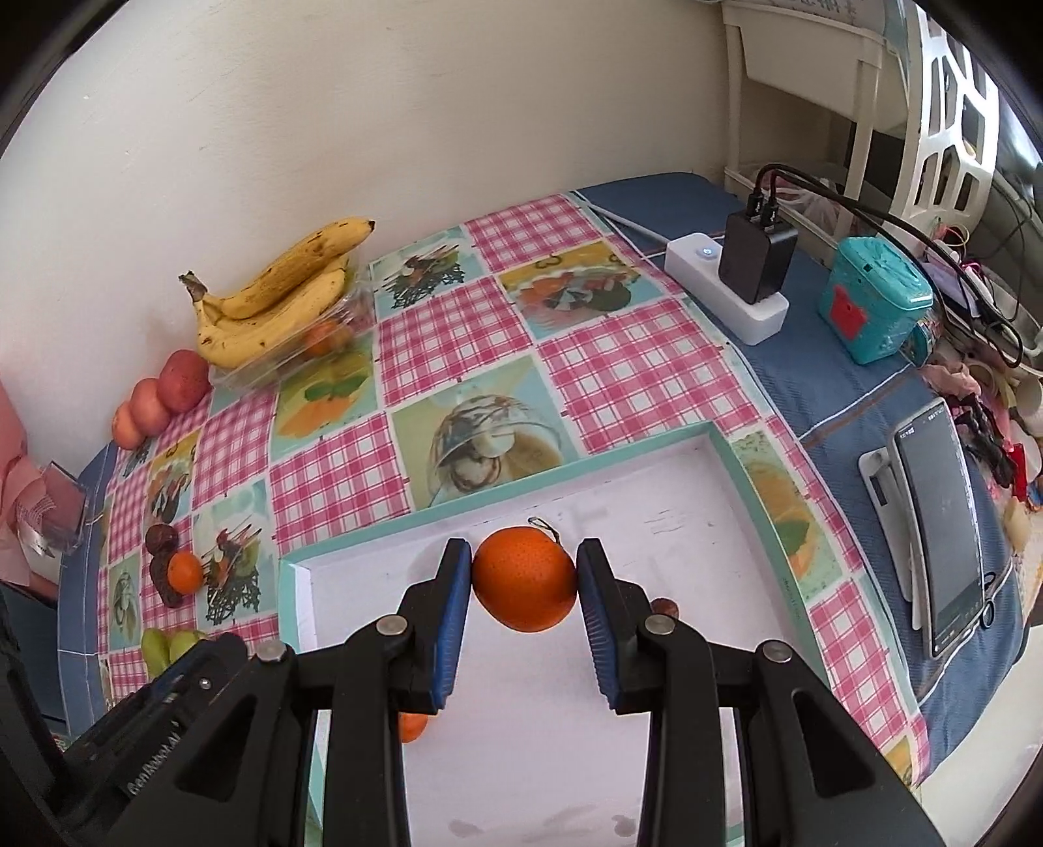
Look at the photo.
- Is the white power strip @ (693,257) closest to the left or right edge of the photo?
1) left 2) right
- 2) right
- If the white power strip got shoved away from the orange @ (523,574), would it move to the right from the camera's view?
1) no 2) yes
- 2) yes
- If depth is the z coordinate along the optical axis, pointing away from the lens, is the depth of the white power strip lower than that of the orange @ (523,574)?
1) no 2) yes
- 1) no
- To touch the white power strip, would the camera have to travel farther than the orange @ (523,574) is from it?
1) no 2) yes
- 2) yes
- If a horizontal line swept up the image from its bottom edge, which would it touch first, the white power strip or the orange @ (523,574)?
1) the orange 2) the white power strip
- 1) the orange
